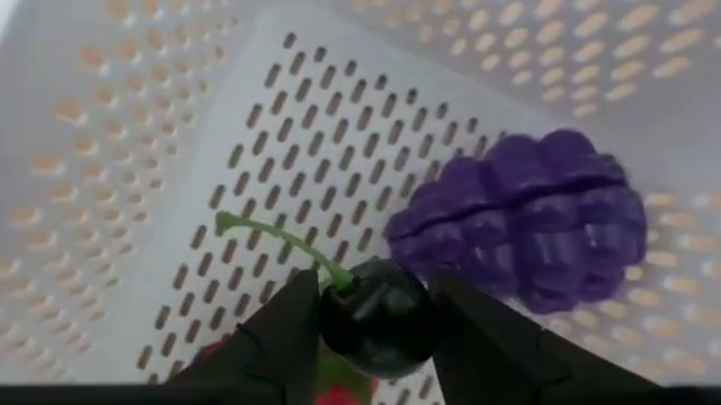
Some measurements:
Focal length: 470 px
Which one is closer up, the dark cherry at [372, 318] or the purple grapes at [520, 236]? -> The nearer one is the dark cherry.
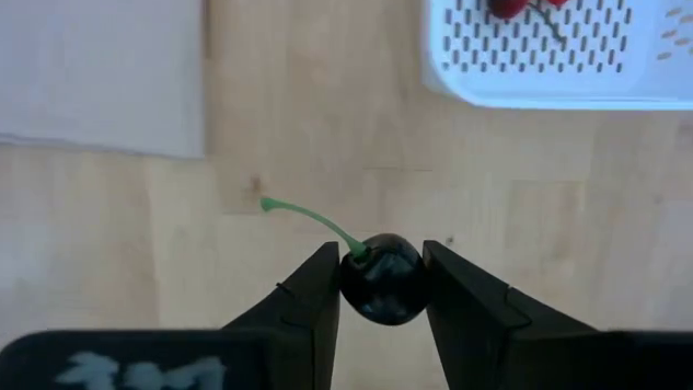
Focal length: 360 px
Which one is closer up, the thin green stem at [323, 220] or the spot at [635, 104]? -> The nearer one is the spot at [635, 104].
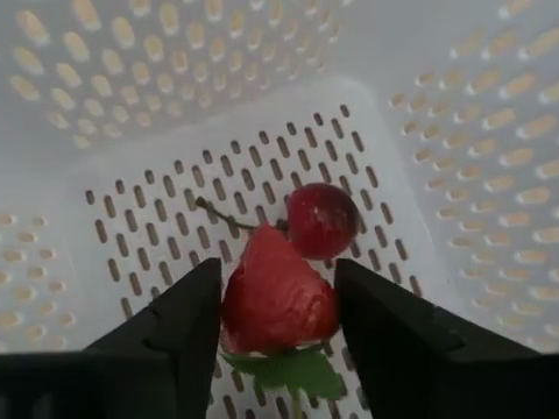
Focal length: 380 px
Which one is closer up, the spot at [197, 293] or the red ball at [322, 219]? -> The nearer one is the spot at [197, 293].
